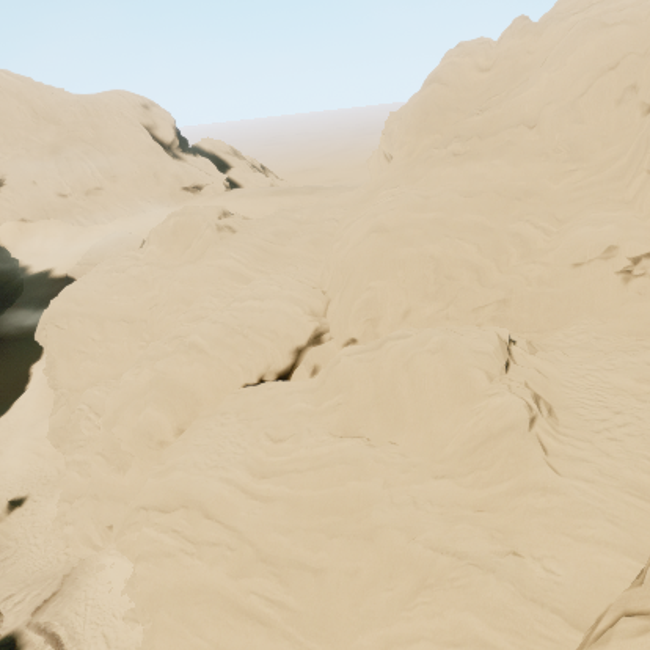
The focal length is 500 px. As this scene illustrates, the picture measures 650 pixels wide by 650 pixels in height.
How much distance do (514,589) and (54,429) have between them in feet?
132

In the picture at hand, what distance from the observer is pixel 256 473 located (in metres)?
20.5

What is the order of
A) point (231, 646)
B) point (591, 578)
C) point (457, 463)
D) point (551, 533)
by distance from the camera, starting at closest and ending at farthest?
point (591, 578)
point (551, 533)
point (457, 463)
point (231, 646)

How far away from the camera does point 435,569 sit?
43.8 feet

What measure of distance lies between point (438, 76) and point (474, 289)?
559 inches

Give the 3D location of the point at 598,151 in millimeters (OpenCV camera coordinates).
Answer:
(12951, -8210, 22043)

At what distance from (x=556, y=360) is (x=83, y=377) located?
3362 centimetres

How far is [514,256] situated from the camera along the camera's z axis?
22.2 m

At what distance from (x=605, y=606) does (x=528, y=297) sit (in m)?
13.4

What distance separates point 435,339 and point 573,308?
8287mm

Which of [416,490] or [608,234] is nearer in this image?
[416,490]

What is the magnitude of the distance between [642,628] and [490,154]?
23132 millimetres

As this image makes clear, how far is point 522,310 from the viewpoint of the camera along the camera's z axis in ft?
72.8

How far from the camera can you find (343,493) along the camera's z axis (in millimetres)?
17631

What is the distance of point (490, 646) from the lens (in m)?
11.4

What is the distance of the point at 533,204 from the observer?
2268cm

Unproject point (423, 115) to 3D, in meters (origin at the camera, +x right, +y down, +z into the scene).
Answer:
(5.87, -12.43, 28.69)

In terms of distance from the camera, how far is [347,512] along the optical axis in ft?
57.1

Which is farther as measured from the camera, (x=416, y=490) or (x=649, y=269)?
(x=649, y=269)

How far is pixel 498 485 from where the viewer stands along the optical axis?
46.8 ft

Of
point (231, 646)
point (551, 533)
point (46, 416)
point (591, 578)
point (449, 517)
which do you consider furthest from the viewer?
point (46, 416)

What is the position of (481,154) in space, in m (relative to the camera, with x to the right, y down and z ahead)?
(8.22, -8.95, 25.15)

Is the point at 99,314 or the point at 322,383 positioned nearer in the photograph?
the point at 322,383
